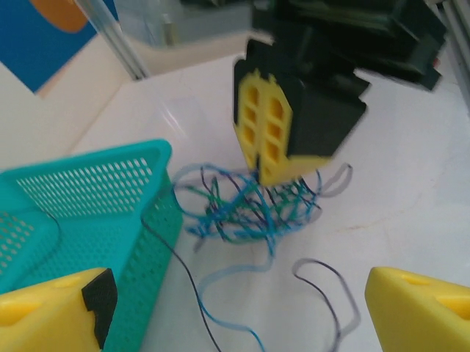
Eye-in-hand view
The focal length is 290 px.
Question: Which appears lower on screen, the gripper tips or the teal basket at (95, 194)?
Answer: the gripper tips

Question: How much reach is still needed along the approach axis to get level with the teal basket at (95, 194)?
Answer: around 27.8 cm

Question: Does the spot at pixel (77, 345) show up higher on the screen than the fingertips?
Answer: no

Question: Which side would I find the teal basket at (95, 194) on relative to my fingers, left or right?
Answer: left

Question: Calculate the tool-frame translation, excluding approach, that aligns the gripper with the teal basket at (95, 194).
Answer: 19.8 cm left, 12.5 cm down

